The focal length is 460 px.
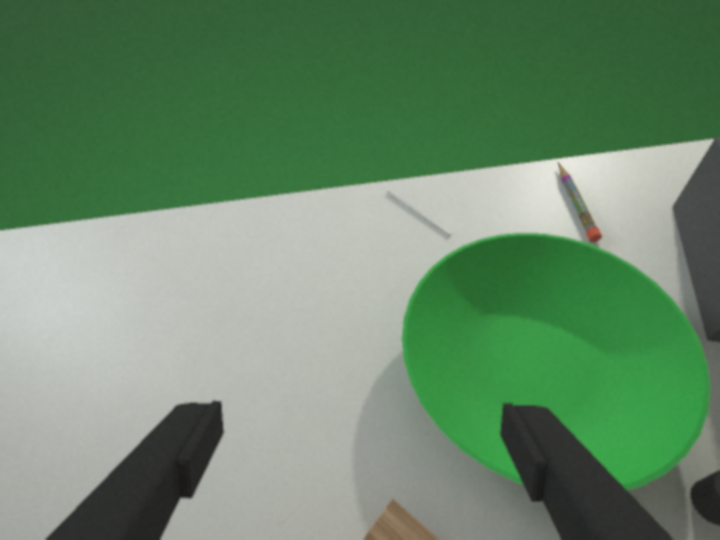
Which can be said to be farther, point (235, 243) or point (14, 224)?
point (14, 224)

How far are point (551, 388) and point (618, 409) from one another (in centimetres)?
4.0

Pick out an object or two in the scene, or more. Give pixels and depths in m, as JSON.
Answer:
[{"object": "pencil", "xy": [580, 206], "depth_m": 0.404}, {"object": "bowl", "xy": [556, 352], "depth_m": 0.329}]

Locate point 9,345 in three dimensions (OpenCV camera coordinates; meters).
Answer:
(-0.287, 0.061, 0.377)

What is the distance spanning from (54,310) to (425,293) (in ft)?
1.04

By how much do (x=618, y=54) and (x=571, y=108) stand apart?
50.6 centimetres

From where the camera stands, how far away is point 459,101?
199.5 cm

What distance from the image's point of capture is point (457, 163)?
1751 mm

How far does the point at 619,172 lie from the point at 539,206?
9.2 centimetres

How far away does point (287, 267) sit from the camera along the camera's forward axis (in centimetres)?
40.2

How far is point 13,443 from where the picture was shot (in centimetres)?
32.5

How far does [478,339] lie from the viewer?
0.34 m

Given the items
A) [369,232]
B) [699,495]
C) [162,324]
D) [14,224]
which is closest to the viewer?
[699,495]

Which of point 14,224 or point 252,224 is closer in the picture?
point 252,224

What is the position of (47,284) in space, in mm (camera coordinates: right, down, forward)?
(-281, 13, 414)

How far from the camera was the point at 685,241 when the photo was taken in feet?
1.23

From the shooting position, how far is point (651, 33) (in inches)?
86.84

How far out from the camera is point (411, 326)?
12.44 inches
